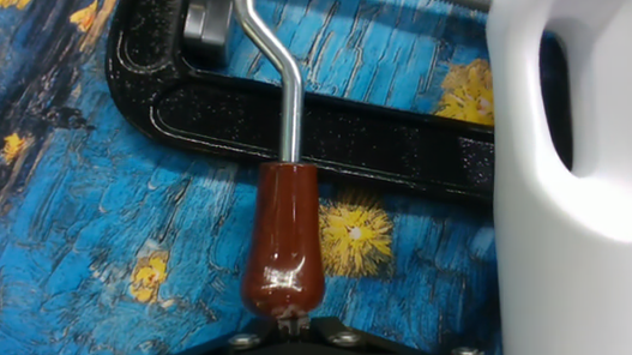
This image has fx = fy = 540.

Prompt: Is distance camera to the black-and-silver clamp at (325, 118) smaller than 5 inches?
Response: no

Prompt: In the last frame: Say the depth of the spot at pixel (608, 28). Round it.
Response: 10 inches

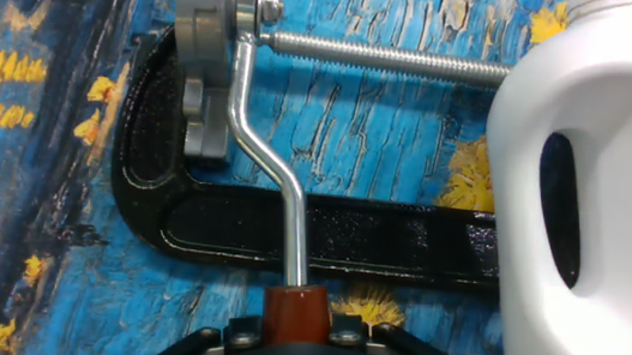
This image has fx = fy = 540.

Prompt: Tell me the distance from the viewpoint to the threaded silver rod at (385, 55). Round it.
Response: 12 inches

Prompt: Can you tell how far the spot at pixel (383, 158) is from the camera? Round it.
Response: 13 inches

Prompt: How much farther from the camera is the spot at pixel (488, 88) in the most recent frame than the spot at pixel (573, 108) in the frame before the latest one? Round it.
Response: 2 inches

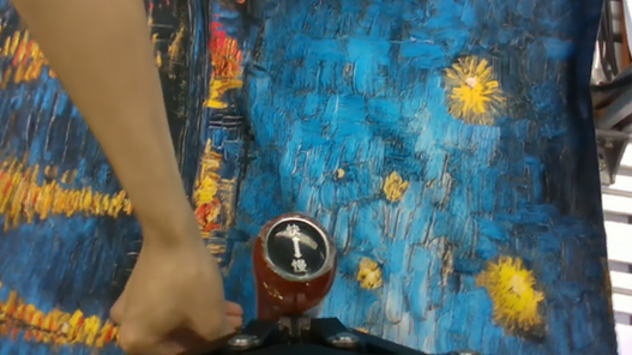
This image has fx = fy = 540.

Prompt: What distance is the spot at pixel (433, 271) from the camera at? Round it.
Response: 18 inches

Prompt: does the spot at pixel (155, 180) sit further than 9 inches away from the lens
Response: yes

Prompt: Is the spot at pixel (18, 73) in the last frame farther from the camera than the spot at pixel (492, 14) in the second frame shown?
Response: yes

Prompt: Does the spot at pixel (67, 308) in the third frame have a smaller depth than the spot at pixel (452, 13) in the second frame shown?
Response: no

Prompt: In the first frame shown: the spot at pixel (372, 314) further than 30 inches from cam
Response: no

